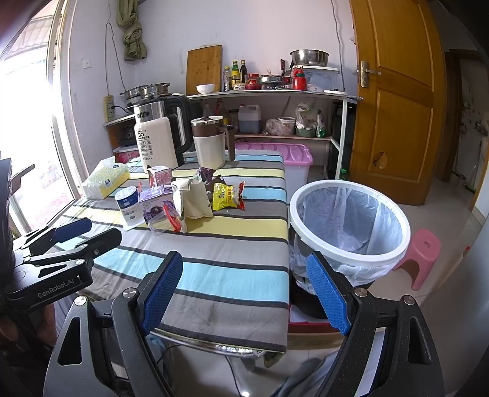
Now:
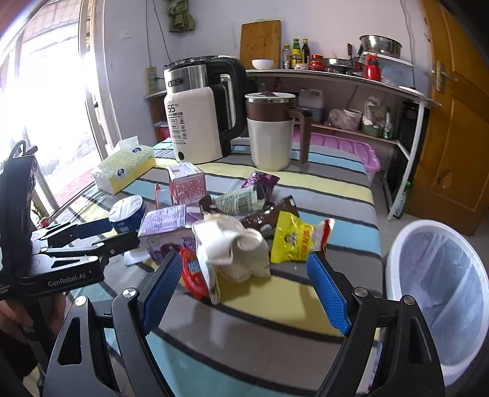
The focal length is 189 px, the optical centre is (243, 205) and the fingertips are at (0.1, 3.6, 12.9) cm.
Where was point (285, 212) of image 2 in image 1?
[217, 183]
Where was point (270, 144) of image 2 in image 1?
[209, 151]
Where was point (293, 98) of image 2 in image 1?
[222, 119]
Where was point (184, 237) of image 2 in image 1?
[164, 201]
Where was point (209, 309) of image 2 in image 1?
[182, 236]
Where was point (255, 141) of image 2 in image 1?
[199, 150]
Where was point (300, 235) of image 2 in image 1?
[226, 191]
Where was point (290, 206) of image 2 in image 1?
[220, 180]
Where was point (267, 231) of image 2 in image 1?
[209, 194]
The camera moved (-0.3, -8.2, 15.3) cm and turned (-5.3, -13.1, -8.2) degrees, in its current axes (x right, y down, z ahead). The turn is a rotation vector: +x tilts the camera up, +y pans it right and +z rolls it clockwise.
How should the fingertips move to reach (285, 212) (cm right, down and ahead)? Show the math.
Match in image 1: (217, 183)
Lens distortion: small
Without the rotation = (217, 183) rotated by (5.3, 13.1, 8.2) degrees = (265, 165)
Shift in y = 165 - 212 = -47 px
Pixels from centre = 165 - 205 = -40 px
Depth = (focal length × move down - pixels from centre × move ahead) / shift = (189 × (-8.2) - (-40) × 15.3) / (-47) = (-1549.8 - (-612)) / (-47) = -937.8 / (-47) = 20.0 cm
Right of the camera ≈ 4.6 cm
Down from the camera ≈ 0.7 cm
Offset = (right, down, depth) - fingertips = (4.6, 0.7, 20.0) - (0.1, 3.6, 12.9) = (4.5, -2.9, 7.1) cm
Would closing now pinch that exact spot? no
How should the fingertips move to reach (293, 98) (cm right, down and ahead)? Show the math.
Match in image 1: (222, 119)
Lens distortion: too large to triangulate
Depth ≈ 26.5 cm
Right of the camera ≈ 8.2 cm
Down from the camera ≈ -17.5 cm
Offset = (right, down, depth) - fingertips = (8.2, -17.5, 26.5) - (0.1, 3.6, 12.9) = (8.1, -21.1, 13.6) cm
Would closing now pinch that exact spot? no
